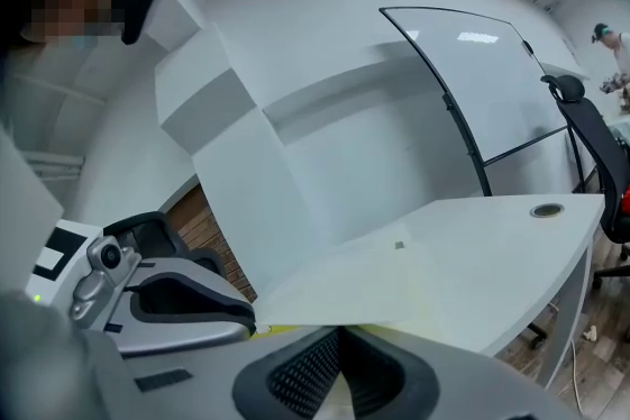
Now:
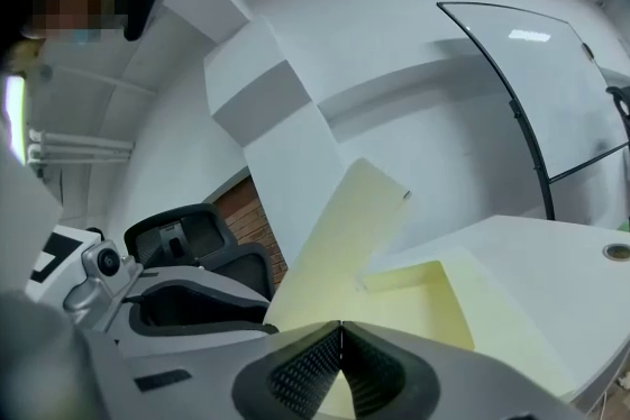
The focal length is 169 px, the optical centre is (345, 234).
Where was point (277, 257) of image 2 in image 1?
[233, 264]
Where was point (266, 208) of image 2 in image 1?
[216, 216]
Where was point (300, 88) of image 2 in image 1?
[245, 94]
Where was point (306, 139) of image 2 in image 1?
[251, 144]
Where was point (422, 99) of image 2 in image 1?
[363, 100]
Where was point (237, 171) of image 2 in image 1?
[186, 180]
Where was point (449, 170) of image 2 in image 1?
[391, 164]
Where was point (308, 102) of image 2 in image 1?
[253, 108]
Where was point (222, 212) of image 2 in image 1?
[174, 223]
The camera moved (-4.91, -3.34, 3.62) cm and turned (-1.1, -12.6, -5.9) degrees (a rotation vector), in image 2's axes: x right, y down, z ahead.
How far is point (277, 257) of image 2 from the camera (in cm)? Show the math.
Same point in image 1: (233, 264)
Lens distortion: too large to triangulate
Depth by eye ≈ 92.3 cm
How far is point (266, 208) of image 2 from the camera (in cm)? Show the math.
Same point in image 1: (216, 216)
Lens distortion: too large to triangulate
Depth by eye ≈ 71.4 cm
